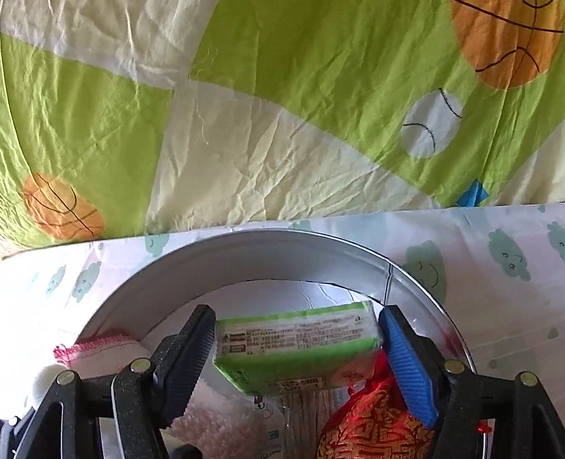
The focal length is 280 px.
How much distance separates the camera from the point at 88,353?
0.518 feet

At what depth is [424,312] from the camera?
0.144 meters

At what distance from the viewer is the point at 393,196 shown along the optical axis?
27.7 centimetres

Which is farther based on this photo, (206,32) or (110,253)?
(110,253)

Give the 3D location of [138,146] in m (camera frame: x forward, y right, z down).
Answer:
(0.243, -0.143, -0.082)

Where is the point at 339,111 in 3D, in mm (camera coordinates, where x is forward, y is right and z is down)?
(228, 50, -105)

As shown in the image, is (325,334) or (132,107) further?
(132,107)

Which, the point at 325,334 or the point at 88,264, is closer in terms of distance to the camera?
the point at 325,334

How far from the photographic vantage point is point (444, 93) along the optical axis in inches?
7.60

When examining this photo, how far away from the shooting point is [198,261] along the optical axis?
8.61 inches

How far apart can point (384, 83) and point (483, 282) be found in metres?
0.194

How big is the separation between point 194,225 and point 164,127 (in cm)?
13.8

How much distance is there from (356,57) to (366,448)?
0.255 meters

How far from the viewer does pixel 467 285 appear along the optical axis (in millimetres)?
200

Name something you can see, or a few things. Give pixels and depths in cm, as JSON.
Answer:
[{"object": "tin", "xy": [247, 259], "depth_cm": 22.2}, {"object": "green pack", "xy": [297, 343], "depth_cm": 10.4}]

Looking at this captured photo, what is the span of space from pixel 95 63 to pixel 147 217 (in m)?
0.208

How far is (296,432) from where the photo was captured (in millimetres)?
116

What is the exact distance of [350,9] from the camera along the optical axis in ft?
0.531
